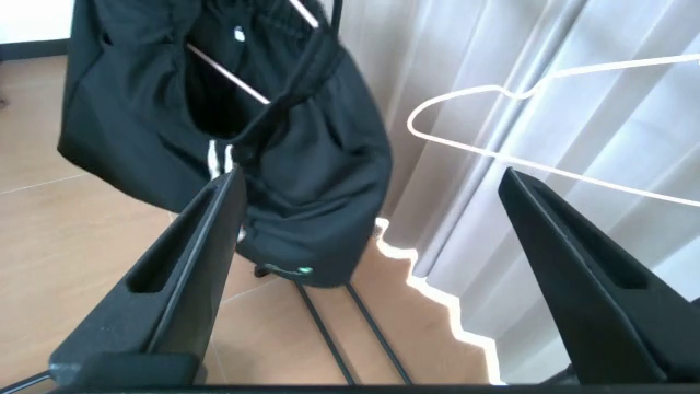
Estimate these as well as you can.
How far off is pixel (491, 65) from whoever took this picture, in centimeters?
81.6

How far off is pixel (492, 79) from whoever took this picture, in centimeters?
82.8

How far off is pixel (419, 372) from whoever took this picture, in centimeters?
107.6

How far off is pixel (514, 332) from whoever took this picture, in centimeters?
110.5

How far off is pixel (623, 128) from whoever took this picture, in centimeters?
64.0

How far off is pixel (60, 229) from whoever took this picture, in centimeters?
125.1

